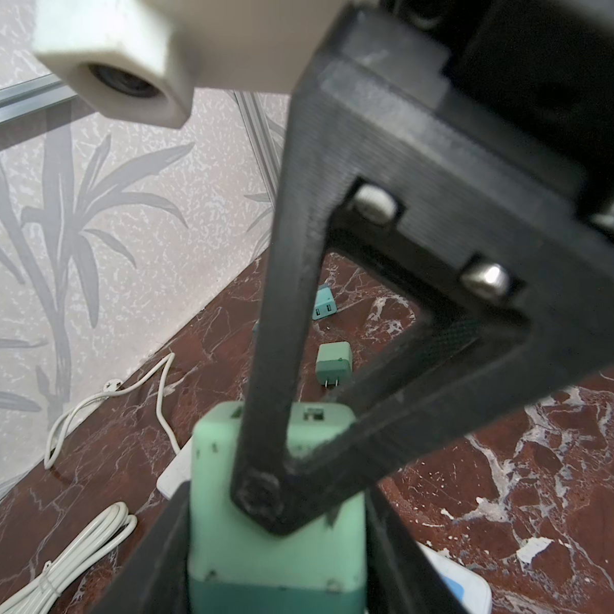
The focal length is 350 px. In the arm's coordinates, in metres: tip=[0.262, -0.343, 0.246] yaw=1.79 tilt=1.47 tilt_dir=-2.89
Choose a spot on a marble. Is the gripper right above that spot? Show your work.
Marble: pixel (603, 502)
Going straight down, the gripper lands at: (280, 504)
Gap right in the image ≈ 0.180 m
Gap up in the image ≈ 0.090 m
Image right, in the arm's axes = (cos(yaw), sin(yaw)) = (cos(1.79), sin(1.79)) = (-0.217, 0.976)
Image up, in the arm's axes = (-sin(yaw), cos(yaw)) = (-0.976, -0.217)
Move = gap right × image right + gap up × image up = 0.180 × (-0.217, 0.976) + 0.090 × (-0.976, -0.217) = (-0.127, 0.156) m
Goal = tip + move = (0.262, -0.343) + (-0.127, 0.156) = (0.135, -0.187) m
Distance to move = √((-0.127)² + 0.156²) = 0.201 m
Lined up (within 0.02 m)? 0.201 ≥ 0.02, so no
